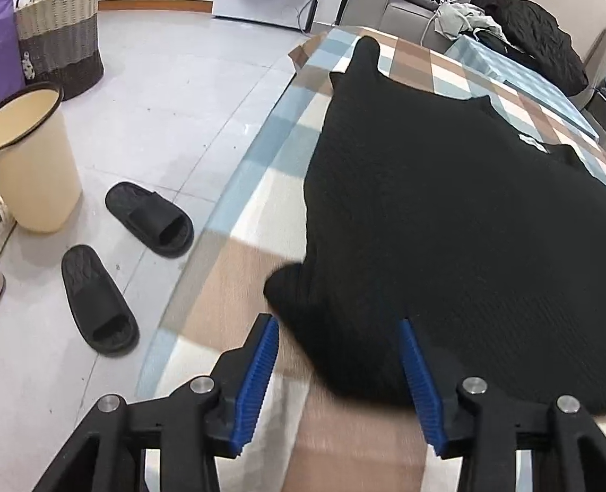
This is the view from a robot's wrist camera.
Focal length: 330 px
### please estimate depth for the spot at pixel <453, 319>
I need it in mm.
Looks like 190 millimeters.

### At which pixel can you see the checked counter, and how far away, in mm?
<362, 477>, 145 millimeters

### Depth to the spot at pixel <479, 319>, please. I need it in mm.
The camera is 192 millimeters from the spot at pixel <479, 319>.

